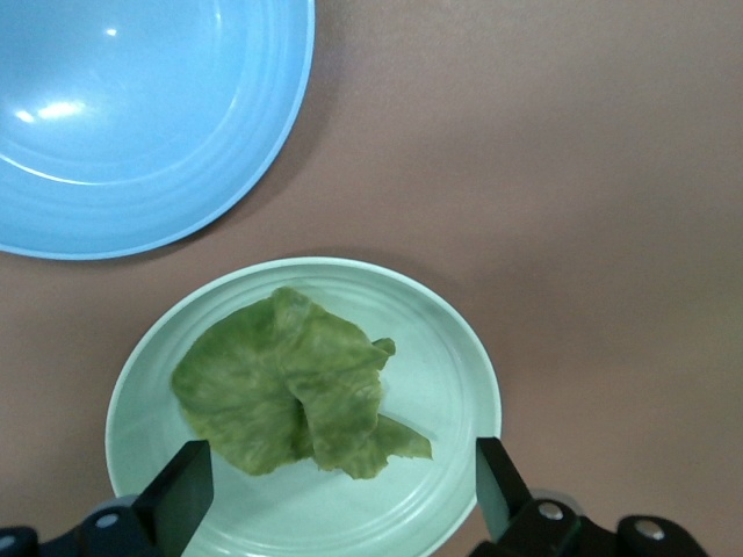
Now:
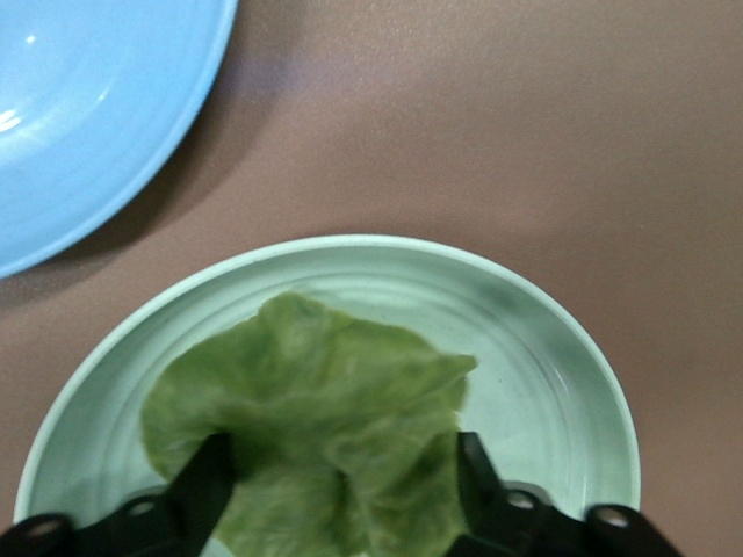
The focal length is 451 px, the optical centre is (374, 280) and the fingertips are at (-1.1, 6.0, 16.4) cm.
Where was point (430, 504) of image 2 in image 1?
[354, 428]
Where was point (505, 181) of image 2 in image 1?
[447, 233]
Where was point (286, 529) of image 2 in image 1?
[261, 438]
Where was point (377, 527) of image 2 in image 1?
[318, 437]
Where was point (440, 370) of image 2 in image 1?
[371, 355]
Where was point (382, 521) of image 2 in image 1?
[321, 433]
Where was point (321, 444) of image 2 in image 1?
[288, 382]
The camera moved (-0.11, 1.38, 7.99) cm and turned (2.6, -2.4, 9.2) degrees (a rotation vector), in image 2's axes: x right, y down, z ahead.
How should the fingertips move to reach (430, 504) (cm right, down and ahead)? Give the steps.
Match in image 1: (354, 428)
Lens distortion: small
Without the rotation = (354, 428) rotated by (-2.6, 2.4, -9.2) degrees = (399, 451)
Parallax in y = 451 − 504 = -53 px
Pixels from centre = 451 − 280 = 171 px
Depth = (focal length × move down − pixels from centre × move ahead) ÷ parallax = (451 × 1.38 − 171 × 7.99) ÷ (-53) = (622.38 − 1366.29) ÷ (-53) = -743.91 ÷ (-53) = 14.0 cm
Right of the camera = (x − centre x) × depth ÷ focal length = (430 − 374) × 14.0 ÷ 451 = 1.7 cm
Down from the camera = (y − centre y) × depth ÷ focal length = (504 − 280) × 14.0 ÷ 451 = 7.0 cm
From the fingertips = (right, down, depth) − fingertips = (1.7, 7.0, 14.0) − (-1.1, 6.0, 16.4) = (2.8, 1.0, -2.4) cm
Between the fingers? maybe
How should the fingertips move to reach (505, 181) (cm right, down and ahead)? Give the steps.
Match in image 1: (447, 233)
Lens distortion: small
Without the rotation = (447, 233) rotated by (-2.6, 2.4, -9.2) degrees = (459, 241)
Parallax in y = 241 − 181 = 60 px
Pixels from centre = 241 − 280 = -39 px
Depth = (focal length × move down − pixels from centre × move ahead) ÷ parallax = (451 × 1.38 − (-39) × 7.99) ÷ 60 = (622.38 − (-311.61)) ÷ 60 = 933.99 ÷ 60 = 15.6 cm
Right of the camera = (x − centre x) × depth ÷ focal length = (505 − 374) × 15.6 ÷ 451 = 4.5 cm
Down from the camera = (y − centre y) × depth ÷ focal length = (181 − 280) × 15.6 ÷ 451 = -3.4 cm
From the fingertips = (right, down, depth) − fingertips = (4.5, -3.4, 15.6) − (-1.1, 6.0, 16.4) = (5.6, -9.4, -0.8) cm
Between the fingers? no
